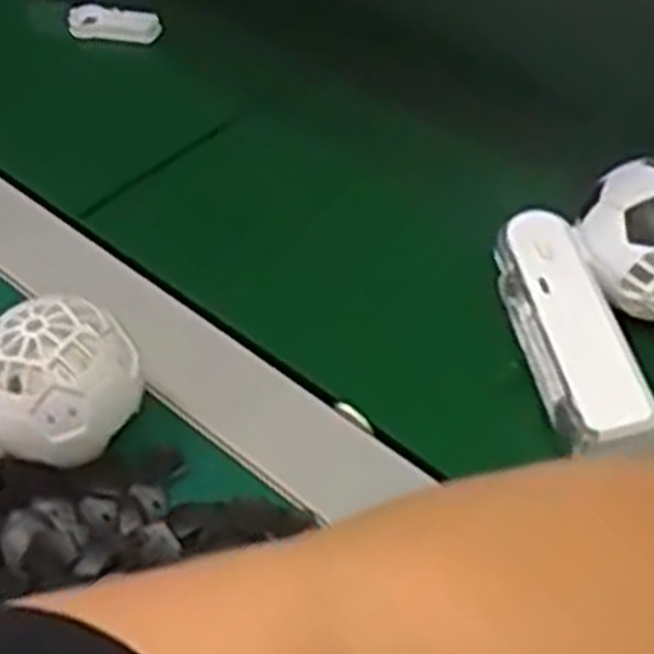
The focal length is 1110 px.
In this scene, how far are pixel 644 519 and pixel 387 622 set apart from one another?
8.3 cm

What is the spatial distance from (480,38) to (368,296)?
9.65 inches

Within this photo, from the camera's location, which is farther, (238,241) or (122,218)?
(238,241)

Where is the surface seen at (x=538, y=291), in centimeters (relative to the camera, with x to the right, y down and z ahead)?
(8.0, -1.4, 42.6)

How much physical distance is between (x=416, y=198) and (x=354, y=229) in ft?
0.237

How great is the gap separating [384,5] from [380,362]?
12.57 inches

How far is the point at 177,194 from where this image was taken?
878mm

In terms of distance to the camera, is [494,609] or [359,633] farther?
[494,609]

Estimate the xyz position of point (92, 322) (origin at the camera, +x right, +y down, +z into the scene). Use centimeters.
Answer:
(-8.7, -0.2, 41.0)

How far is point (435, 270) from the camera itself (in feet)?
3.336

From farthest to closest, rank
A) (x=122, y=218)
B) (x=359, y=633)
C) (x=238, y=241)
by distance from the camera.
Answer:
(x=238, y=241) > (x=122, y=218) > (x=359, y=633)

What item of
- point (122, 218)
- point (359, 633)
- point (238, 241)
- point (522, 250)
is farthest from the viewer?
point (238, 241)

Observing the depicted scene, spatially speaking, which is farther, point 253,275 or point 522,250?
point 253,275

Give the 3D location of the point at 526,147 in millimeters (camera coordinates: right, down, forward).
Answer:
(183, -165, 1014)

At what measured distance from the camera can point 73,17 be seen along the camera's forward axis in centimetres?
64.5

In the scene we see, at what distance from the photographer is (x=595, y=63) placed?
0.949 metres

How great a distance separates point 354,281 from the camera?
984 mm

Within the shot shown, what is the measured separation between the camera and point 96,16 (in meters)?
0.646

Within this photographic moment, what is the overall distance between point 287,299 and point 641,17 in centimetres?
38.4

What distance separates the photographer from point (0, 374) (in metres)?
0.401

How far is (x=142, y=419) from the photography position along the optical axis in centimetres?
43.8

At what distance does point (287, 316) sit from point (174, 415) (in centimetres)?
54.2

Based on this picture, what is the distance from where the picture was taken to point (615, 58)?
37.17 inches
